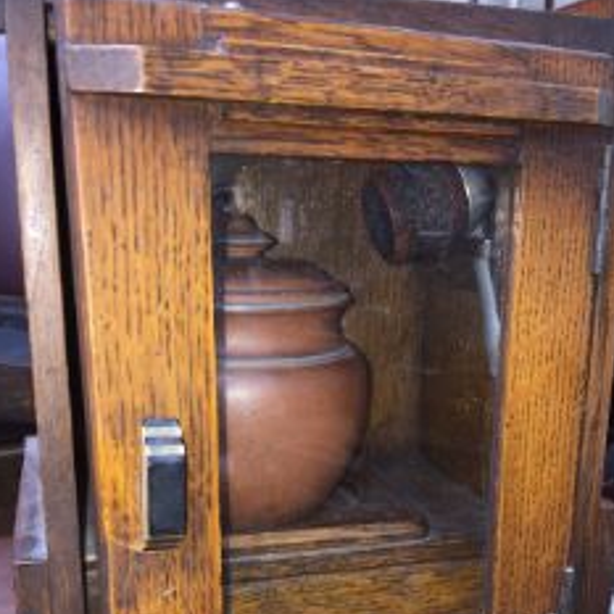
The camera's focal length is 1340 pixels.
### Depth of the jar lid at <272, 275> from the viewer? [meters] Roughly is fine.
Looks like 0.61 m.

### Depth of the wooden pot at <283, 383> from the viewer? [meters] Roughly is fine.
Looks like 0.61 m.

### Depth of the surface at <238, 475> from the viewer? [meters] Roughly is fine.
Looks like 0.60 m.

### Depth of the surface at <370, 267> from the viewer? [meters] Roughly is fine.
Looks like 0.65 m.

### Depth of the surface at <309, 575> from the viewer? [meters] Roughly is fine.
Looks like 0.62 m.

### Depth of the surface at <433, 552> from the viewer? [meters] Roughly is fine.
Looks like 0.64 m.

